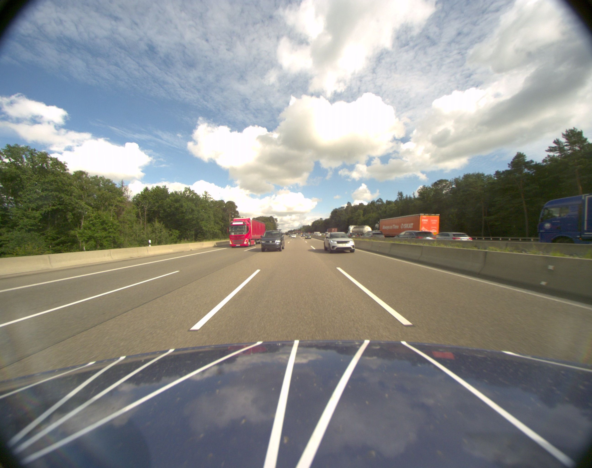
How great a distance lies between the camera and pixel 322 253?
57.4ft

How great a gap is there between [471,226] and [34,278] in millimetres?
81521

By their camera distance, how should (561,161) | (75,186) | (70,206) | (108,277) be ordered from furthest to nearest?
1. (75,186)
2. (70,206)
3. (561,161)
4. (108,277)

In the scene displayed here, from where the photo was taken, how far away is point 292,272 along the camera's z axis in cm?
914

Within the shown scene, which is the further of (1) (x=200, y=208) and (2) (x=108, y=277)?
(1) (x=200, y=208)

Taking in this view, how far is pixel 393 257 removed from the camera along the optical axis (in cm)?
1302

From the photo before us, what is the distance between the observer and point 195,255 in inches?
715

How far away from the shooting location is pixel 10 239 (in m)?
38.1

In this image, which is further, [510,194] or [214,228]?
[214,228]

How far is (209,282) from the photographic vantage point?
7.55 metres

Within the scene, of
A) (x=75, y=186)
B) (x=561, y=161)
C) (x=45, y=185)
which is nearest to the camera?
(x=561, y=161)

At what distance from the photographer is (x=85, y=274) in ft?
33.6

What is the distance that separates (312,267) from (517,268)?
7054 millimetres

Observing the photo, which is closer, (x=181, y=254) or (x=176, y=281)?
(x=176, y=281)

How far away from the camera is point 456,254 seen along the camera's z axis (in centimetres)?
814

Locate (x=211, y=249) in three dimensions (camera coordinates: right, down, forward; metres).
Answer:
(-10.56, 1.64, 25.62)

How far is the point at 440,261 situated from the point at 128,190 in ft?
290

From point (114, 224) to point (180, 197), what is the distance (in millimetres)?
21282

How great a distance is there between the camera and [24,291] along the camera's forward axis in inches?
280

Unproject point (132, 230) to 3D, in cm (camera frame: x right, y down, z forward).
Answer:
(-3967, -131, 5020)

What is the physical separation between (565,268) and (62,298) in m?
13.1

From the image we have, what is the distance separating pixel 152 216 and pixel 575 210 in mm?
80793

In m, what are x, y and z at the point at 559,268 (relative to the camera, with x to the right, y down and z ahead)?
(6.22, 0.77, 4.93)
